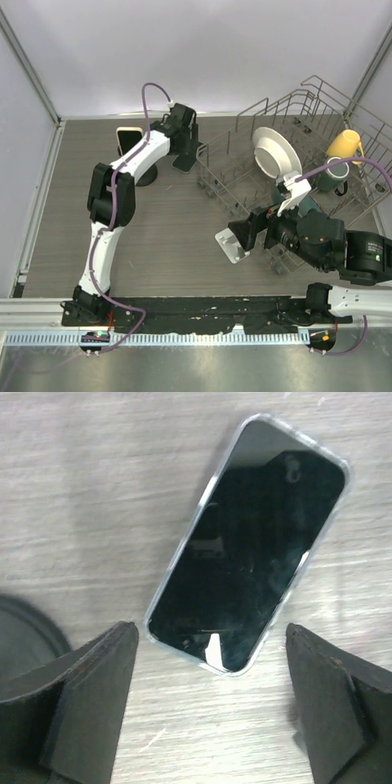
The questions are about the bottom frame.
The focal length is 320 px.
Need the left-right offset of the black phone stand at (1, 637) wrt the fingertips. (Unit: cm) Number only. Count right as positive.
-12.6
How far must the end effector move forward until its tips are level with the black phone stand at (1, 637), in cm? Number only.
1.9
